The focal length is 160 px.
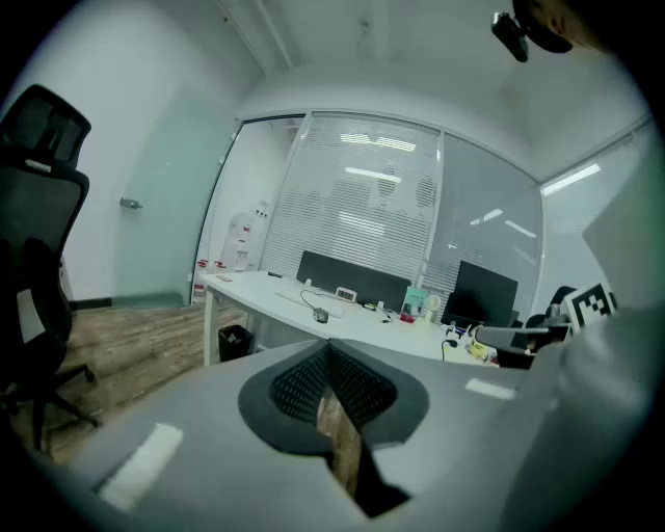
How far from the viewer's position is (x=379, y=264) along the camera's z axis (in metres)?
1.113

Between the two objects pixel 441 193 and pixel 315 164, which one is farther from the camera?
pixel 315 164

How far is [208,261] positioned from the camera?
6.219ft

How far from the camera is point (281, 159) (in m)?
2.616

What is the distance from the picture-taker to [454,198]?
100.7 centimetres

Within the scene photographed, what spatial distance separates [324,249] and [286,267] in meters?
0.341

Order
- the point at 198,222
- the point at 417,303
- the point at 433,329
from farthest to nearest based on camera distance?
the point at 198,222 > the point at 417,303 > the point at 433,329

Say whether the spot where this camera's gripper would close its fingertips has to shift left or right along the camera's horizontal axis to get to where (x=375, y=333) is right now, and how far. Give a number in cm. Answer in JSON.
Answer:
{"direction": "right", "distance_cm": 18.1}

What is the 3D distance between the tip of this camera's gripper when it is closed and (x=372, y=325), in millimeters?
671

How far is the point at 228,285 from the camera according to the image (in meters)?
0.680

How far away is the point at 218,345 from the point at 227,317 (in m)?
0.793

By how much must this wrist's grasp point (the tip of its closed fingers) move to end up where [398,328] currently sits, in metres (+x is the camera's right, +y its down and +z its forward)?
(0.339, 0.280, 0.633)

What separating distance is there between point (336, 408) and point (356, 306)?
0.791 metres

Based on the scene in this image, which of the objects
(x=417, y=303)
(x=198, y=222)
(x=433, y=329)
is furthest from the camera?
(x=198, y=222)

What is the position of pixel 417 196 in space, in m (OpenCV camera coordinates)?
(0.669, -0.530, 1.082)

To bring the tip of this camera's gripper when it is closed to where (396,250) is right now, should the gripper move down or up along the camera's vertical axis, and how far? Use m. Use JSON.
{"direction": "up", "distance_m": 0.153}

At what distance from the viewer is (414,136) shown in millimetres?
1090

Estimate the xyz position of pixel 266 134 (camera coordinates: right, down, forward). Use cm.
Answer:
(-109.0, -219.1, 207.9)

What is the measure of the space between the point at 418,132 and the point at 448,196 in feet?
2.298

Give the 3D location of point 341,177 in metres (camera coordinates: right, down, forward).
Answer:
(0.081, -0.716, 1.184)

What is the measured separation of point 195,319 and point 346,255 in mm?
1749

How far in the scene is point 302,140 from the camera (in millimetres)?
1250

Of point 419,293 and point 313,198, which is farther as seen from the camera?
point 313,198

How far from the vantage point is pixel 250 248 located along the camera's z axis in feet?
8.243

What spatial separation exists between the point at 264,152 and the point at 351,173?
2021mm

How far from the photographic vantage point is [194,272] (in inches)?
58.54
